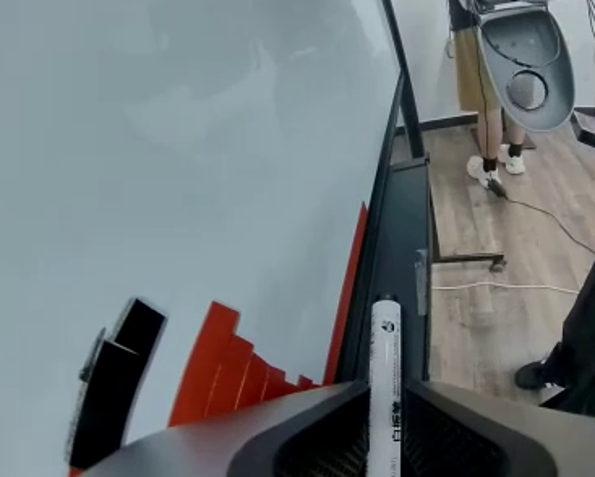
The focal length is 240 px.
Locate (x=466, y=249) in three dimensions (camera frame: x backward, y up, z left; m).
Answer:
(-0.808, -0.034, -0.656)

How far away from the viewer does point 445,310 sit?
28.22 inches

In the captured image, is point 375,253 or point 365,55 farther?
point 365,55

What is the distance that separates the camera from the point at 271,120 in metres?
0.11

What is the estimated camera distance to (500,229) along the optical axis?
77.3 centimetres

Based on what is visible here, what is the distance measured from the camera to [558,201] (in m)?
0.68

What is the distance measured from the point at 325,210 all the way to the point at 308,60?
9.7cm

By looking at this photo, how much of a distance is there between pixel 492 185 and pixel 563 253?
0.47m

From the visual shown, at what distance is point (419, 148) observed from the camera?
21.97 inches

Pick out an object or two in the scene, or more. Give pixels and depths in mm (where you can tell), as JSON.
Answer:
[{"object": "whiteboard marker", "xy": [383, 403], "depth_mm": 91}, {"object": "black block", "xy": [115, 377]}, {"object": "black ledge", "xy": [401, 208], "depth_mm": 188}]

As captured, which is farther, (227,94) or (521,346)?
(521,346)

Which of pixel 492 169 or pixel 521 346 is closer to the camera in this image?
pixel 521 346

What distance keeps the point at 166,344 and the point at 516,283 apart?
974 mm

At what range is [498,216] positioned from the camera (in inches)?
31.91

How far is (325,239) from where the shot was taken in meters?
0.14

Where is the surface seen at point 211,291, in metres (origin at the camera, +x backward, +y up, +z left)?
(-0.077, -0.016, 0.027)

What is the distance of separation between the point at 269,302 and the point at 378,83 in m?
0.31

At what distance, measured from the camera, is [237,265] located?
0.09m
